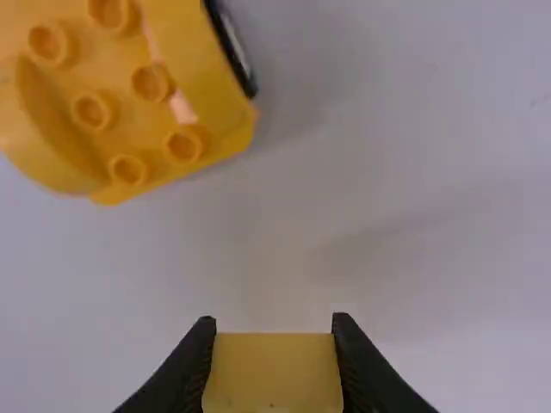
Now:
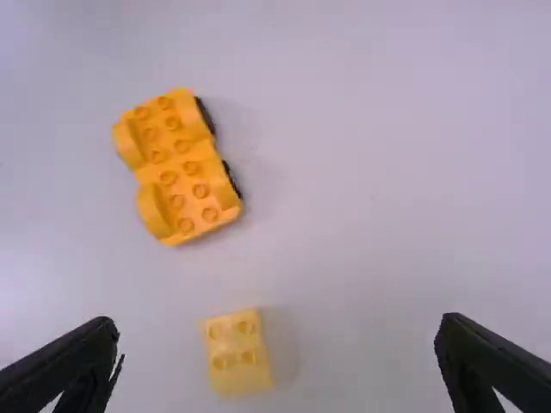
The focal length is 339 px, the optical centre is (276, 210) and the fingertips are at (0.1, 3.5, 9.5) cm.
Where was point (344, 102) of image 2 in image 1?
out of view
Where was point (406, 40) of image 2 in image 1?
out of view
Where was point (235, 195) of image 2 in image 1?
[241, 96]
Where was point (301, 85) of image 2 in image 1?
out of view
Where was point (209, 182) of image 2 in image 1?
[171, 68]
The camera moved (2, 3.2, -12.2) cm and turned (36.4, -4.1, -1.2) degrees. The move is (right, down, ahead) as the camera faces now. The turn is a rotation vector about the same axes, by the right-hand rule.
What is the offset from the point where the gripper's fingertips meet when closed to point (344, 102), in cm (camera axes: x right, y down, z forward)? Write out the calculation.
Match in image 1: out of view, so can't triangulate
Depth by eye ≈ 23.1 cm
Right of the camera = (x - centre x) * depth / focal length = (344 - 276) * 23.1 / 339 = 4.6 cm
Down from the camera = (y - centre y) * depth / focal length = (102 - 210) * 23.1 / 339 = -7.4 cm
From the fingertips = (right, down, depth) - fingertips = (4.6, -7.4, 23.1) - (0.1, 3.5, 9.5) = (4.5, -10.9, 13.6) cm
If I closed now, would that point be between the fingertips? no
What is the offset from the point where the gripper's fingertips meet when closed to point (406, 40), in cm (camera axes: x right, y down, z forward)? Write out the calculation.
Match in image 1: out of view, so can't triangulate
Depth by eye ≈ 23.6 cm
Right of the camera ≈ 9.2 cm
Down from the camera ≈ -12.0 cm
From the fingertips = (right, down, depth) - fingertips = (9.2, -12.0, 23.6) - (0.1, 3.5, 9.5) = (9.1, -15.5, 14.1) cm
If I closed now, would that point be between the fingertips? no
